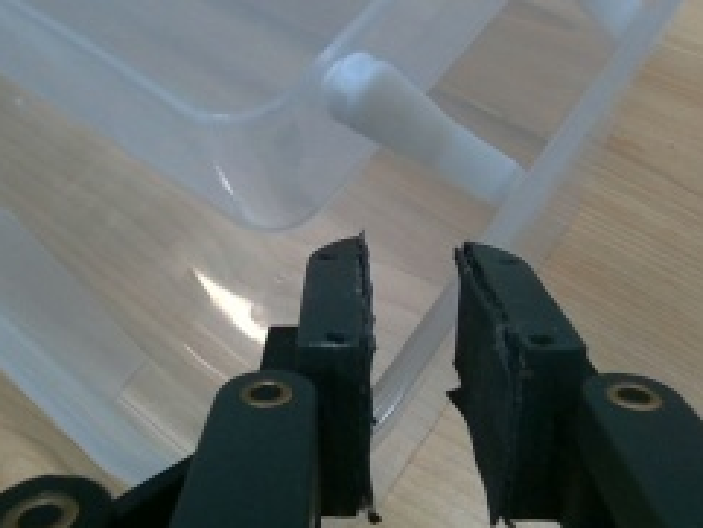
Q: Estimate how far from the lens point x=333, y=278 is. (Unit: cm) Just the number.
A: 9.5
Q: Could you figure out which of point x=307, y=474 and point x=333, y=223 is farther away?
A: point x=333, y=223
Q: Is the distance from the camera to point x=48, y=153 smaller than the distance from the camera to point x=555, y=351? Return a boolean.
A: False
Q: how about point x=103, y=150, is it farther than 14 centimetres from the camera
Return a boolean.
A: True
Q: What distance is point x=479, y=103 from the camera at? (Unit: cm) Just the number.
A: 26.9
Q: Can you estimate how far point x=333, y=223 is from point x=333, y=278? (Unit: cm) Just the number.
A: 15.1
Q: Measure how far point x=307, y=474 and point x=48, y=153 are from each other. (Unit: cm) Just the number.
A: 26.2
